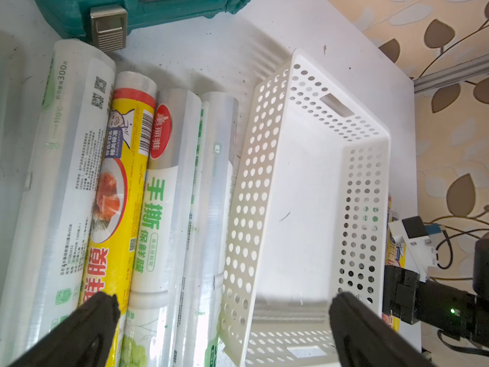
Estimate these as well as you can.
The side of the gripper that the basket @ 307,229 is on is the right.
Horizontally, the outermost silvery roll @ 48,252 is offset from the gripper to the left.
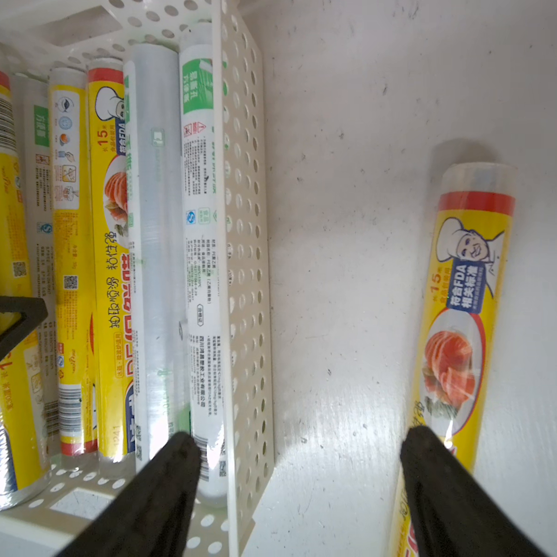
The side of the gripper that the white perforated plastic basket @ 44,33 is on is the left.
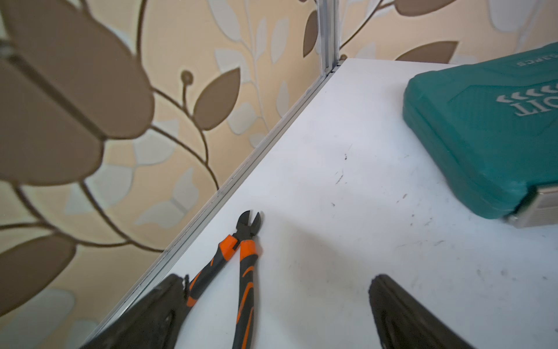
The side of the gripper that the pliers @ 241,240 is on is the left.
